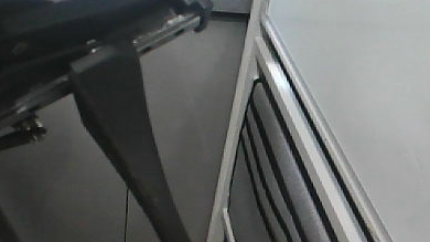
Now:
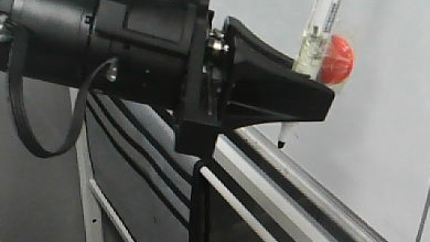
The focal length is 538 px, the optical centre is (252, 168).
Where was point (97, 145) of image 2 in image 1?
[240, 186]
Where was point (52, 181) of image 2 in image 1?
[188, 196]
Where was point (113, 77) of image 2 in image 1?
moved
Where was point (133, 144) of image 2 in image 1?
[278, 213]
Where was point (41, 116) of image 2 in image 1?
[196, 136]
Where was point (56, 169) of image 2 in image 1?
[195, 187]
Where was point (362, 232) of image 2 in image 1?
out of view
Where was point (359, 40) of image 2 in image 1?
out of view
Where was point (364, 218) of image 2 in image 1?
out of view
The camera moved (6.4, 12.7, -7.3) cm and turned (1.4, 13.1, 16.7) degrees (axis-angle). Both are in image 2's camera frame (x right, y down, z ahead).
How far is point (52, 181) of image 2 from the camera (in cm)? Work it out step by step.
Same point in image 1: (188, 196)
Lens distortion: small
Corrected for the turn = (188, 196) rotated by (-1.4, -13.1, -16.7) degrees = (73, 248)
Disparity in y = 248 - 181 = 67 px
Pixels from centre = 248 - 168 = 80 px
Depth = (focal length * move down - pixels from centre * move ahead) / disparity = (538 * 12.7 - 80 * (-7.3)) / 67 = (6832.6 - (-584)) / 67 = 7416.6 / 67 = 110.7 cm
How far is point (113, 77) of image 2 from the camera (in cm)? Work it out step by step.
Same point in image 1: it moved, so can't triangulate
Depth by eye ≈ 28.8 cm
